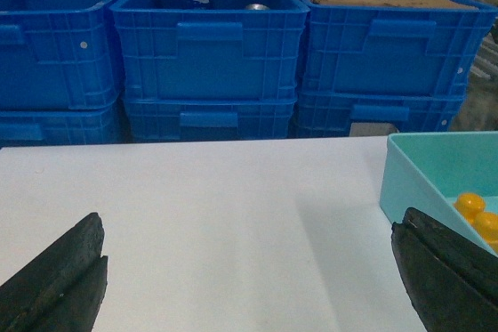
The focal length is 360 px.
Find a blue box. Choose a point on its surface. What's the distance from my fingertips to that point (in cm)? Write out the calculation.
Where the fingertips would meet: at (253, 218), depth ≈ 10.0 cm
Blue box: at (228, 52), depth ≈ 59.0 cm
Forward = object depth - fingertip depth = 59.0 - 10.0 = 49.0 cm
Right of the fingertips ≈ 0.0 cm
Down from the fingertips ≈ -16.2 cm
Straight-line distance = sqrt(forward^2 + right^2 + down^2) = sqrt(49.0^2 + 0.0^2 + (-16.2)^2) = 51.6 cm
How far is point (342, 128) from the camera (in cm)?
71.1
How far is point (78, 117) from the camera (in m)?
0.586
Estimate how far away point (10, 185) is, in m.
0.511
